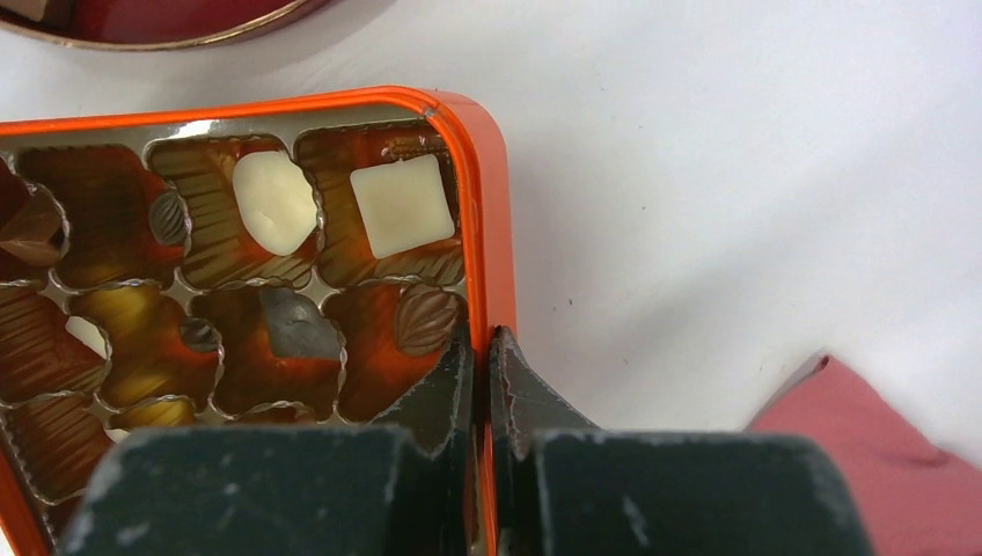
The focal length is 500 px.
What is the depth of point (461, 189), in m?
0.116
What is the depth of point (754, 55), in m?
0.236
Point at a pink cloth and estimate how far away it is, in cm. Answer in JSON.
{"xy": [915, 485], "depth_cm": 24.5}
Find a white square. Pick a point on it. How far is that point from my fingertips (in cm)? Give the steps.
Where the fingertips would meet: pixel (483, 336), depth: about 15.0 cm
White square: pixel (400, 197), depth: about 15.4 cm
Ahead = object depth - fingertip depth = 15.4 - 15.0 = 0.4 cm
Right of the fingertips: about -2.6 cm
Down from the fingertips: about -4.2 cm
Straight-line distance = sqrt(ahead^2 + right^2 + down^2) = sqrt(0.4^2 + (-2.6)^2 + (-4.2)^2) = 5.0 cm
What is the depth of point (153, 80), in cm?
23.2
